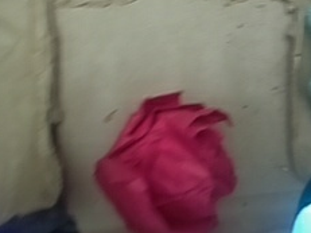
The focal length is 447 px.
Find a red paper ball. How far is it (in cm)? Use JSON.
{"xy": [169, 170], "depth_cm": 14.6}
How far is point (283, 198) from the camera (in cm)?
18.3
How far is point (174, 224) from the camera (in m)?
0.143
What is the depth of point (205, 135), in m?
0.152
